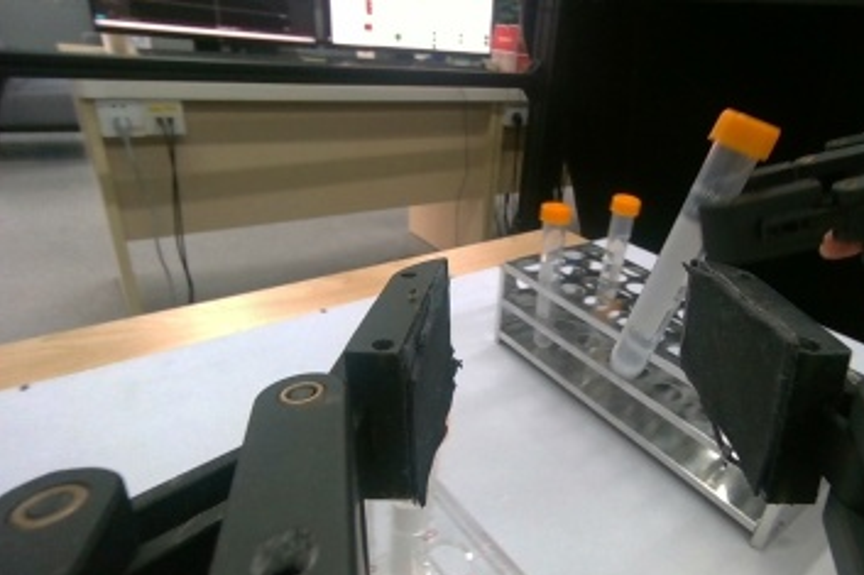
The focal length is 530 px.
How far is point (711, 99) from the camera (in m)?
1.197
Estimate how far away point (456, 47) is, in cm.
196.2
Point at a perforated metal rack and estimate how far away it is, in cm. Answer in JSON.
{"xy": [649, 407], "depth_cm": 32.4}
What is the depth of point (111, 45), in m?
1.452
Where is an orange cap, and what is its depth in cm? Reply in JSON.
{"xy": [742, 133], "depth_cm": 18.0}
